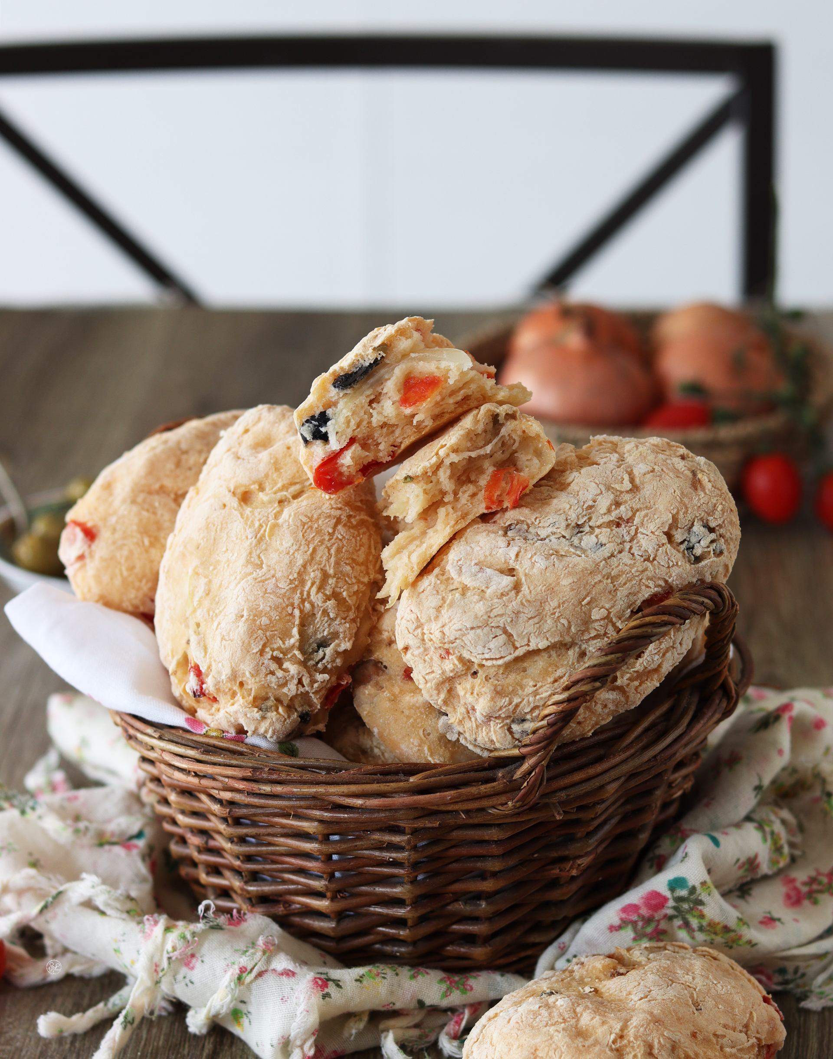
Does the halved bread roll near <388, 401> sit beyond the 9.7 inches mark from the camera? yes
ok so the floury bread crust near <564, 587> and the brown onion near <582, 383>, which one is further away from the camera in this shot brown onion
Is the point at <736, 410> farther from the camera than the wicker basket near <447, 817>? yes
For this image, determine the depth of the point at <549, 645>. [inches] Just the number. 19.3
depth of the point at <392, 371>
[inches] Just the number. 19.7
